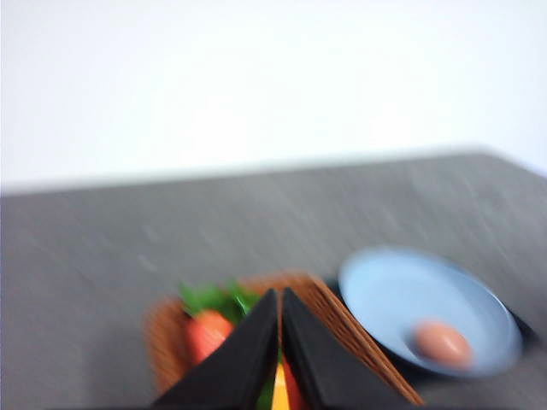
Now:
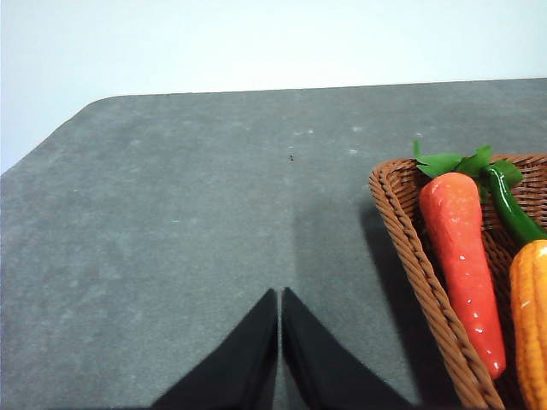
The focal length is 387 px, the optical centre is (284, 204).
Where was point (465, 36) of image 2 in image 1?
[244, 140]
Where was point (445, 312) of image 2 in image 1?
out of view
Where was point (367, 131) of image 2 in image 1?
[162, 238]
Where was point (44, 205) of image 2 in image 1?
out of view
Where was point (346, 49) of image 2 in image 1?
[142, 151]
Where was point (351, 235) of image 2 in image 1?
[137, 365]
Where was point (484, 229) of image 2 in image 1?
hidden
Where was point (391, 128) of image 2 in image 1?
[184, 232]
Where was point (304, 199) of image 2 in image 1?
[94, 330]
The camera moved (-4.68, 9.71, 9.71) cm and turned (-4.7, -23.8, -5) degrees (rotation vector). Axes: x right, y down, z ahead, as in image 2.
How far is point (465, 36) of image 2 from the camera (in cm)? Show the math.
Match in image 1: (244, 140)
Lens distortion: small
Corrected for the turn = (244, 140) rotated by (4.7, 23.8, 5) degrees = (417, 106)
Disparity in y = 106 − 36 = 70 px
Pixels from centre = 106 − 204 = -98 px
Depth = (focal length × move down − pixels from centre × move ahead) / disparity = (387 × 9.71 − (-98) × 9.71) / 70 = (3757.77 − (-951.58)) / 70 = 4709.35 / 70 = 67.3 cm
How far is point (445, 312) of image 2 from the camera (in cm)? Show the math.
Match in image 1: out of view, so can't triangulate
Estimated depth ≈ 18.7 cm
